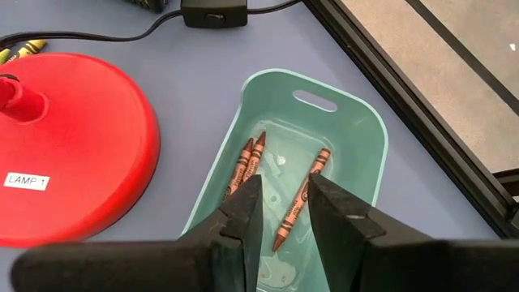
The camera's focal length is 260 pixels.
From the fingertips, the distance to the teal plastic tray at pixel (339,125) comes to 115 millimeters.
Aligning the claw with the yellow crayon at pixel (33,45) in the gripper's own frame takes 207 millimeters left and 57 millimeters up.
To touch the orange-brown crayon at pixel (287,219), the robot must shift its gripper 10 millimeters right, 68 millimeters down and 74 millimeters forward.
